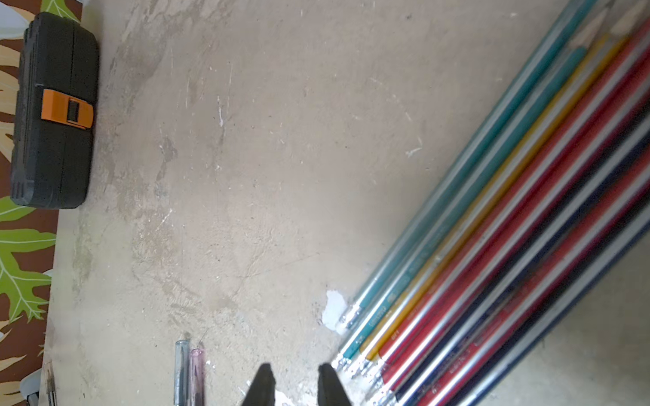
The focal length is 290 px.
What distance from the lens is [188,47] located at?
267mm

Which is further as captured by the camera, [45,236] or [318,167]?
[45,236]

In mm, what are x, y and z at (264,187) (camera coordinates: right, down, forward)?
(-43, -10, 199)

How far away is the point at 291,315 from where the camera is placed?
0.177m

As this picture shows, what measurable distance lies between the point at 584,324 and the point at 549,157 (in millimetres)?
57

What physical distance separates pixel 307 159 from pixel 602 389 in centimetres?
15.4

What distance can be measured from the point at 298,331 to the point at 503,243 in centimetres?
11.6

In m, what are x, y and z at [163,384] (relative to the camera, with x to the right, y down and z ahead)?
(-0.151, 0.158, 0.247)

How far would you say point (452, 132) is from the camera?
0.141 meters

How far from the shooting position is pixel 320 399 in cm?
8.3

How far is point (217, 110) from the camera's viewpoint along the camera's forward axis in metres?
0.235

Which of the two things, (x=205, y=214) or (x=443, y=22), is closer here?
(x=443, y=22)

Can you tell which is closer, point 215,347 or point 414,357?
point 414,357

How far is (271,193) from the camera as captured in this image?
195 mm

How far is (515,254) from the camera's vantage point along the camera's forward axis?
0.122 m

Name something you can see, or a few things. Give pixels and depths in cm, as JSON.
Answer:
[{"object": "pencils", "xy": [507, 227], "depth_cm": 12.4}]

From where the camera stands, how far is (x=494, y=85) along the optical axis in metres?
0.134

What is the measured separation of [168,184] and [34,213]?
1.417 ft
